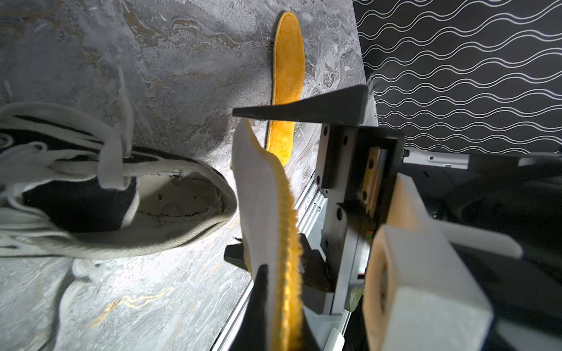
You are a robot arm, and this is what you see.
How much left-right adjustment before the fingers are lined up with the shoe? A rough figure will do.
119 millimeters left.
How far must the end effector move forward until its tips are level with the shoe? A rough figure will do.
46 millimeters.
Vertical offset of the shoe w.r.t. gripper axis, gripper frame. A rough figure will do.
11 millimeters up.
